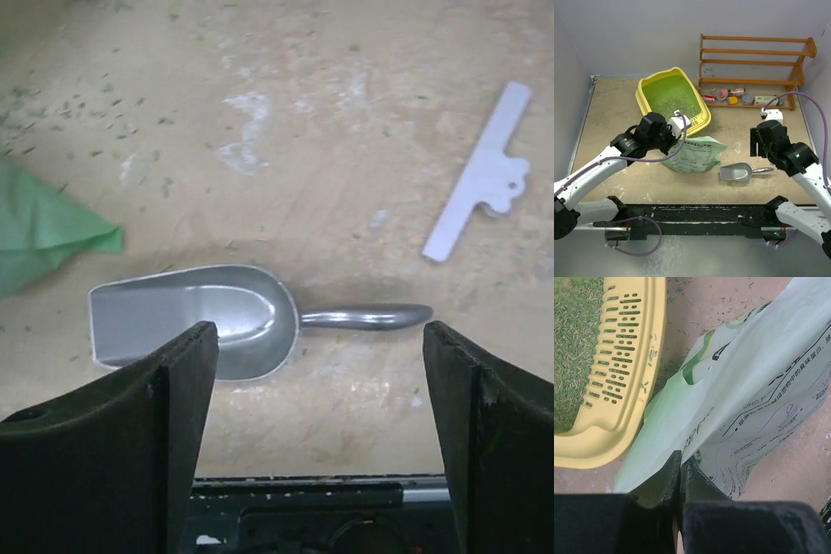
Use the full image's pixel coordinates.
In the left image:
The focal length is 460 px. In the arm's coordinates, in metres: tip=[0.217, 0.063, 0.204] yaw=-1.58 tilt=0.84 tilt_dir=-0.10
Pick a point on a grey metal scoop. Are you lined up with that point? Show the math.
Grey metal scoop: pixel (183, 302)
Where the gripper would land if it went straight down: (296, 288)
Gap right in the picture ≈ -0.082 m
Gap up in the picture ≈ -0.009 m
Picture right, in the arm's axes = (cos(yaw), sin(yaw)) = (cos(-1.58), sin(-1.58)) = (-0.009, -1.000)
Picture up, in the arm's axes = (-sin(yaw), cos(yaw)) = (1.000, -0.009)
Move = gap right × picture right + gap up × picture up = -0.082 × (-0.009, -1.000) + (-0.009) × (1.000, -0.009) = (-0.008, 0.082) m
Target = tip + move = (0.217, 0.063) + (-0.008, 0.082) = (0.209, 0.145) m
Length of the move = √((-0.008)² + 0.082²) = 0.082 m
Lined up (within 0.02 m)? 0.082 ≥ 0.02, so no
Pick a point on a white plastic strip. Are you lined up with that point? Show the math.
White plastic strip: pixel (478, 190)
Where the gripper would land if it went straight down: (296, 288)
Gap right in the picture ≈ 0.138 m
Gap up in the picture ≈ 0.074 m
Picture right, in the arm's axes = (cos(yaw), sin(yaw)) = (cos(-1.58), sin(-1.58)) = (-0.009, -1.000)
Picture up, in the arm's axes = (-sin(yaw), cos(yaw)) = (1.000, -0.009)
Move = gap right × picture right + gap up × picture up = 0.138 × (-0.009, -1.000) + 0.074 × (1.000, -0.009) = (0.073, -0.139) m
Target = tip + move = (0.217, 0.063) + (0.073, -0.139) = (0.290, -0.076) m
Length of the move = √(0.073² + (-0.139)²) = 0.157 m
Lined up (within 0.02 m)? 0.157 ≥ 0.02, so no
